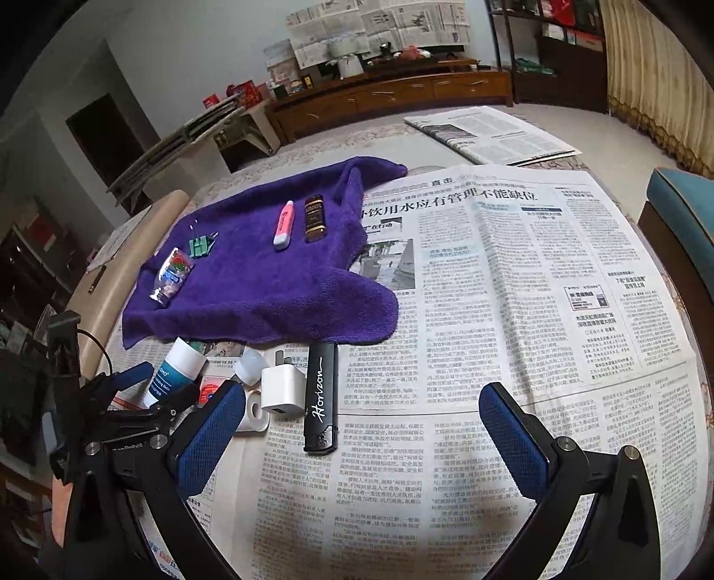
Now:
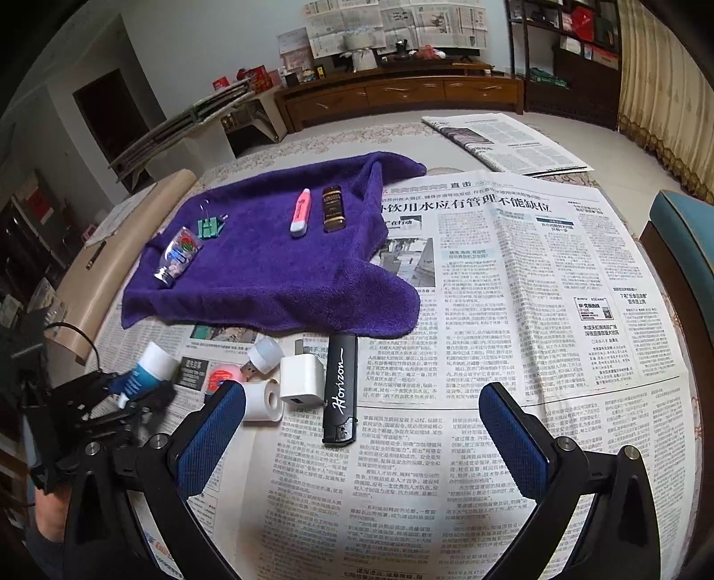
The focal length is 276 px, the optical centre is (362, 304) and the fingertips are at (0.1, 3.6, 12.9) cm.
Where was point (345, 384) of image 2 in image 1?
[324, 393]
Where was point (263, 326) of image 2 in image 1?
[248, 339]
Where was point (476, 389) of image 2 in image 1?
[459, 391]
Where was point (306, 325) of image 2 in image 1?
[288, 336]
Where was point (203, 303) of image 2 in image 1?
[193, 320]
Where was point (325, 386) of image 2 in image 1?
[305, 395]
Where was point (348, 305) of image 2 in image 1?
[324, 314]
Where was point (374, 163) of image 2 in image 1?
[352, 169]
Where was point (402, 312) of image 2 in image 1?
[380, 317]
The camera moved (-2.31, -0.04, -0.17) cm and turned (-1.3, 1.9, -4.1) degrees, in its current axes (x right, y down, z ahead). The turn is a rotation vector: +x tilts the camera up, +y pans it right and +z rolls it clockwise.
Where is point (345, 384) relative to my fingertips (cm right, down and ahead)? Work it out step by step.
Match in image 1: (324, 393)
Lens distortion: small
Without the rotation = (324, 393) rotated by (1.3, -1.9, 4.1) degrees = (309, 383)
Shift in x = 309 - 345 = -36 px
Pixels from centre = 309 - 362 = -53 px
Depth = (focal length × move right - pixels from centre × move ahead) / shift = (276 × (-2.31) - (-53) × (-0.17)) / (-36) = (-637.56 - 9.01) / (-36) = -646.57 / (-36) = 18.0 cm
Right of the camera ≈ -1.1 cm
Down from the camera ≈ 5.4 cm
Offset = (right, down, depth) - fingertips = (-1.1, 5.4, 18.0) - (0.1, 3.6, 12.9) = (-1.2, 1.8, 5.1) cm
Between the fingers? no
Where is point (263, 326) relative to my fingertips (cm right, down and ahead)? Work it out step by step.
Match in image 1: (248, 339)
Lens distortion: too large to triangulate
Estimated depth ≈ 21.3 cm
Right of the camera ≈ -8.1 cm
Down from the camera ≈ 1.7 cm
Offset = (right, down, depth) - fingertips = (-8.1, 1.7, 21.3) - (0.1, 3.6, 12.9) = (-8.2, -1.9, 8.4) cm
Between the fingers? no
